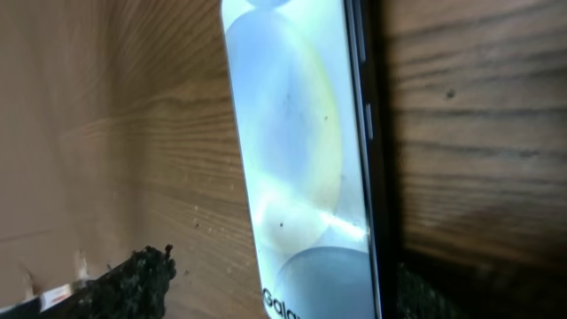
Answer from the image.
does the gripper's pointing line pass within 1 inch of the phone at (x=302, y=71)
Answer:
no
Along the line the hand is pointing, how far ahead of the fingertips does the phone lie? Answer in inches.
Answer:
0.9
